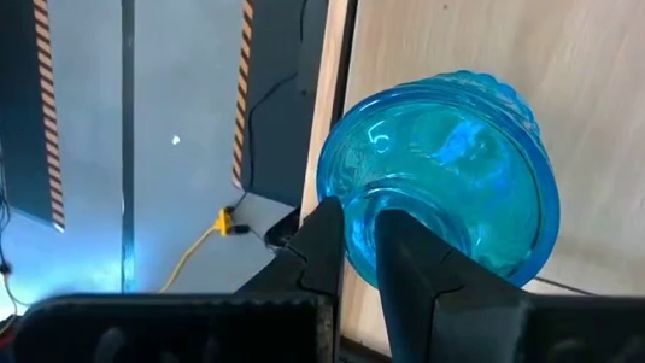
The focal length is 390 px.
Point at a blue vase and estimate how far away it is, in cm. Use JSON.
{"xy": [435, 153], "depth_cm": 10.3}
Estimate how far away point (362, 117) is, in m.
0.111
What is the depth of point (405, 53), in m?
0.194
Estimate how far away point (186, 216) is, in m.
1.668
